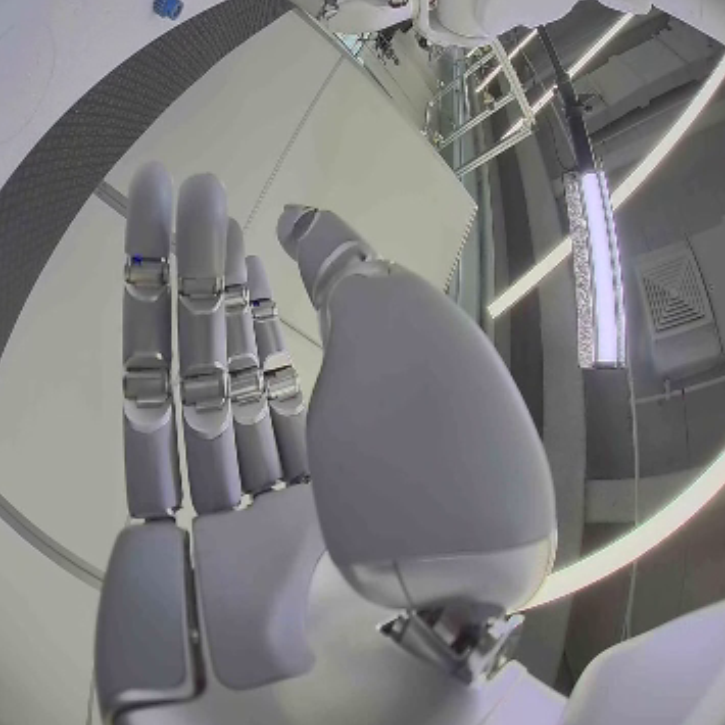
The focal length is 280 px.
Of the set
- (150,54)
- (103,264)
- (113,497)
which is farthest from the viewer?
(113,497)

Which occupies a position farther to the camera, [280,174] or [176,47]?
[280,174]

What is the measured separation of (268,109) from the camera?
906mm

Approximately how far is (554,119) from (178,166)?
3.671 meters

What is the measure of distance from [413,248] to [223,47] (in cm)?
114.0

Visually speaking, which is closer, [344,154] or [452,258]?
[344,154]

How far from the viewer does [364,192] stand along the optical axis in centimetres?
115.5

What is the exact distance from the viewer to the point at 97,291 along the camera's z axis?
737 millimetres

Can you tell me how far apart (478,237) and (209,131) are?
247.7 cm

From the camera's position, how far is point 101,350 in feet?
2.605

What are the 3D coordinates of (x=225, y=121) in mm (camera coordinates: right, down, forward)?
(-552, -784, 856)

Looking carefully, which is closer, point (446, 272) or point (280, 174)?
point (280, 174)

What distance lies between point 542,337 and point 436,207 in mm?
1649

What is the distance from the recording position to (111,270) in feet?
2.455

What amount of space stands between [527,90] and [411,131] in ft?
9.259

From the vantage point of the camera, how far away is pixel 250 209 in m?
1.012

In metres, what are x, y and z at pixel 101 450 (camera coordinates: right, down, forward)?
(-1.140, 0.360, 0.868)

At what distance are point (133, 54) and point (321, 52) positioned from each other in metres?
1.155

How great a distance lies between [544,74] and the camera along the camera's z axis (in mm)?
2230

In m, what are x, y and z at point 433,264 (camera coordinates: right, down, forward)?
(0.385, -0.409, 1.406)

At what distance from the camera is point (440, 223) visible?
4.374ft

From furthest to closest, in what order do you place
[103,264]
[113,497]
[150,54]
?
[113,497], [103,264], [150,54]

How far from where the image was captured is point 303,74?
90.3cm
